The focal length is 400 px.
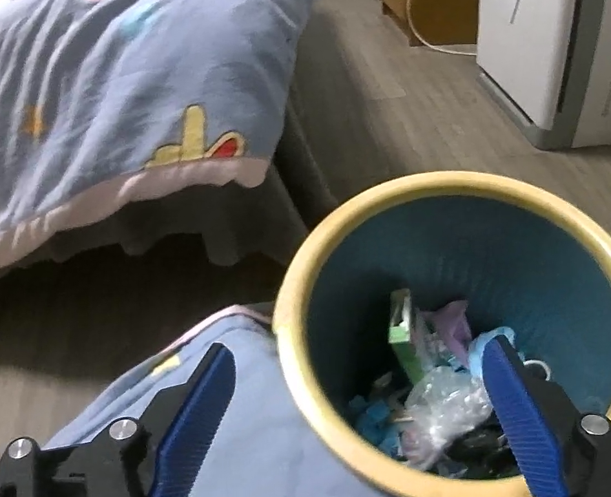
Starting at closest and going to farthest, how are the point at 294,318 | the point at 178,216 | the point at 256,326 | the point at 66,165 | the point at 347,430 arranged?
1. the point at 347,430
2. the point at 294,318
3. the point at 256,326
4. the point at 66,165
5. the point at 178,216

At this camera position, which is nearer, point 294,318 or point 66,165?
point 294,318

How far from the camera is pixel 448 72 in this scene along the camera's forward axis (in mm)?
1026

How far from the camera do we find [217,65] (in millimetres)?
251

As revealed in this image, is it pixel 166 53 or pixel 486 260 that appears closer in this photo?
pixel 166 53

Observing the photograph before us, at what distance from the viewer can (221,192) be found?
42.8 centimetres

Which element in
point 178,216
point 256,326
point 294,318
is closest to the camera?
point 294,318

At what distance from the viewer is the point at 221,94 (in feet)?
0.836

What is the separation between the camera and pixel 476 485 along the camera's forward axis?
16.3 centimetres

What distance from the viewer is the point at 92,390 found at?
53.3 centimetres

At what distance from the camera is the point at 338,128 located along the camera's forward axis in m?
0.886

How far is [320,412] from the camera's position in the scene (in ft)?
0.683

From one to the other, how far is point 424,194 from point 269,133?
13.9cm

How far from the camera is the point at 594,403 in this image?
0.728 ft

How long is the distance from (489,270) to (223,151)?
0.276 m

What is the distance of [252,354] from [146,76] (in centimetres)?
21.7

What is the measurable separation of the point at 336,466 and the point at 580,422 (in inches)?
6.91

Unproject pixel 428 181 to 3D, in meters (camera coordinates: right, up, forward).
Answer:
(0.102, 0.057, 0.318)

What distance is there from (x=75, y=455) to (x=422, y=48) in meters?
1.374

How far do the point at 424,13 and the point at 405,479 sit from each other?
1.305 meters

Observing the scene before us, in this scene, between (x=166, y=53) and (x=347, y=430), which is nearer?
(x=347, y=430)

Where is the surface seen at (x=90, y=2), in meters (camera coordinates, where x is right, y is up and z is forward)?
(-0.220, 0.233, 0.292)

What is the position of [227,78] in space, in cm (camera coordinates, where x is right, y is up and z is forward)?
(-5.6, 11.6, 25.3)
